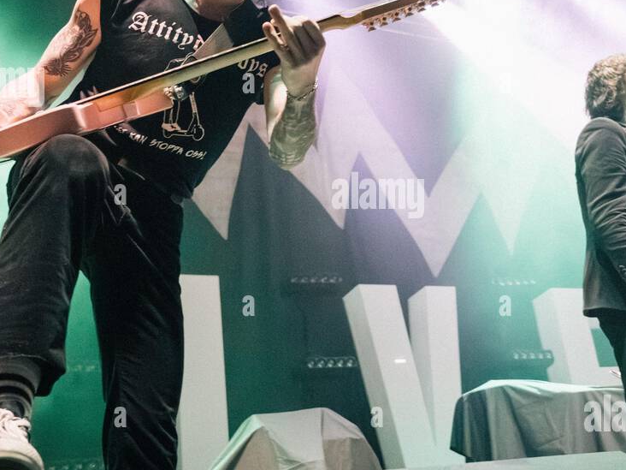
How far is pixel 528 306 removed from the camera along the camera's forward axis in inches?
225

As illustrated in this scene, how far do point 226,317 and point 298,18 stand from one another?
3292 mm

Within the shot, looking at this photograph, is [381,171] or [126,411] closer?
[126,411]

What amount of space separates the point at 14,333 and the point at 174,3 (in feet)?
3.64

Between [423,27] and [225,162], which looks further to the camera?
[423,27]

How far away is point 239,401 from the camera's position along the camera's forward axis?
15.5ft

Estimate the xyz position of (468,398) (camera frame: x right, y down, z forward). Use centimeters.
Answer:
(92, 97, 407)

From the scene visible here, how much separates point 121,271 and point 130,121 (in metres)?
0.39

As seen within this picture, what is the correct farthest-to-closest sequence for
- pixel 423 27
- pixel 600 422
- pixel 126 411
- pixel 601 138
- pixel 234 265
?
pixel 423 27 > pixel 234 265 > pixel 600 422 > pixel 601 138 > pixel 126 411

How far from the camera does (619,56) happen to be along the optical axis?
9.85 ft

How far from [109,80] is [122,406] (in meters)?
0.86

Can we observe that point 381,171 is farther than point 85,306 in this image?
Yes

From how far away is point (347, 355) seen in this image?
5006mm

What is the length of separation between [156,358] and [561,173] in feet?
17.9

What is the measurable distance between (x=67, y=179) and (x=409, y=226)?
14.1ft

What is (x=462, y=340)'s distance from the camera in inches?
212

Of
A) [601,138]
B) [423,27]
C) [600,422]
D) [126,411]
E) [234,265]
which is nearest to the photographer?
[126,411]

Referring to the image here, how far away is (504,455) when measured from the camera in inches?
153

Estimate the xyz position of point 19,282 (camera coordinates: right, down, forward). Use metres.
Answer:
(-0.54, 0.09, 1.36)

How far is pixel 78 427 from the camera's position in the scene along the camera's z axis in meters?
4.33

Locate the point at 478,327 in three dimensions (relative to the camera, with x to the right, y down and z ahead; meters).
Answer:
(1.32, 0.73, 5.46)

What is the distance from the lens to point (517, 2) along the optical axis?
21.9ft

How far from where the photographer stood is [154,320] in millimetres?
1825
